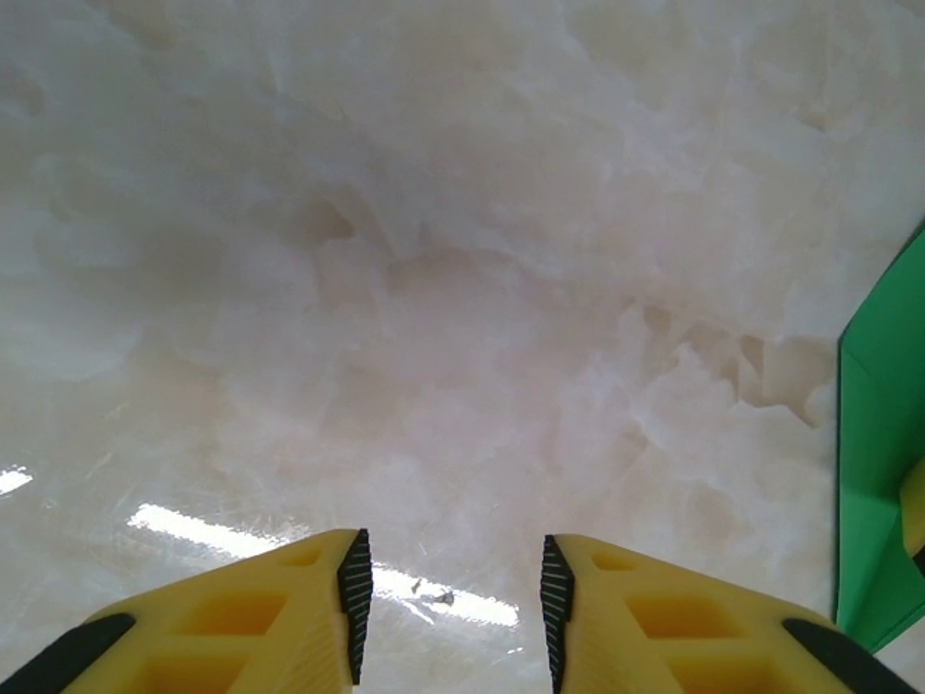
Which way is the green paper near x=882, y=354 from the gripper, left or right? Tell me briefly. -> Right, I think.
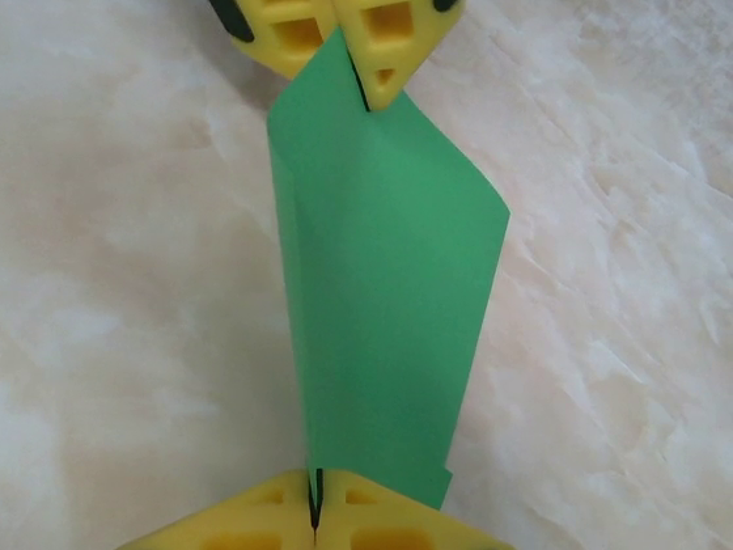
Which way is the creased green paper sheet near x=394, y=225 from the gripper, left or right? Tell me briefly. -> Right, I think.
